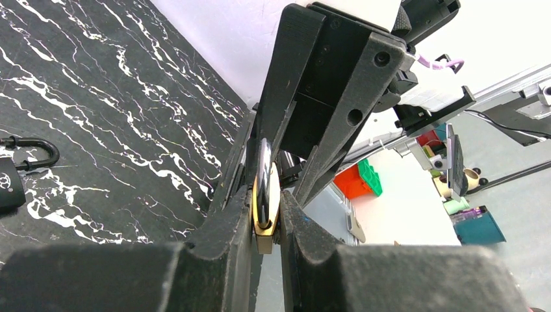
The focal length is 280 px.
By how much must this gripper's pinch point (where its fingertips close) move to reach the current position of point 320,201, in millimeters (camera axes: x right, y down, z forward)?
(161, 118, 752)

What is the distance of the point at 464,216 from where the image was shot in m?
2.42

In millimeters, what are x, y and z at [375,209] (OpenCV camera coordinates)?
(1077, 523, 2882)

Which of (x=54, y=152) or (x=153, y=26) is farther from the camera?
(x=153, y=26)

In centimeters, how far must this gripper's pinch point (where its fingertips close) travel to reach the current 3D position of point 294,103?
6.0

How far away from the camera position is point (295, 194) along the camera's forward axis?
0.503 feet

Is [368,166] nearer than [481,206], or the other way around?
[481,206]

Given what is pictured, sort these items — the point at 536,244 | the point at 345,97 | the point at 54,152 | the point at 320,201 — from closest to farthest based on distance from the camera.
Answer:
1. the point at 345,97
2. the point at 54,152
3. the point at 320,201
4. the point at 536,244

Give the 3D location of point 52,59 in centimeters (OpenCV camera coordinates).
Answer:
(-31.3, -14.3, 39.9)

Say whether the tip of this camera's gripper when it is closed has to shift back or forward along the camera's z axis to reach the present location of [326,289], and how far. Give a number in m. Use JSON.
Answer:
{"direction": "back", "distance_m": 0.108}

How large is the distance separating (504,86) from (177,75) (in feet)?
2.58

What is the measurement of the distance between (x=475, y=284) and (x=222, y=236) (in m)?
0.06

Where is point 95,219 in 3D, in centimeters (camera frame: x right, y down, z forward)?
(-22.1, 7.7, 35.2)

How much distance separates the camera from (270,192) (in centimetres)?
13.0

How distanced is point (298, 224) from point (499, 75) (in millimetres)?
855

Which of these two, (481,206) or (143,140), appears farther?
(481,206)

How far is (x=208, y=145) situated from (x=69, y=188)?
0.918 ft

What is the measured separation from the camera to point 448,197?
8.476 ft

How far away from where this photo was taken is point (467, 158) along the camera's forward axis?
9.495 feet

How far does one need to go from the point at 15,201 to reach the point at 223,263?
0.34 metres

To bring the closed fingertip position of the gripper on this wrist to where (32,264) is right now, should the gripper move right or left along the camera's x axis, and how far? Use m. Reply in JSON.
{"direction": "left", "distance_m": 0.025}

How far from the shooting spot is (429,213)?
2.50 meters

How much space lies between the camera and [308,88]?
17.8 centimetres

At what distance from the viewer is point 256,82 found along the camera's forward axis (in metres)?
0.78

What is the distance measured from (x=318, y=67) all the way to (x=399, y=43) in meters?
0.04

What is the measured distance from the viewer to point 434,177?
2760mm

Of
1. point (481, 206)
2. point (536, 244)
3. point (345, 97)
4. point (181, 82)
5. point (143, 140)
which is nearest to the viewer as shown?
point (345, 97)
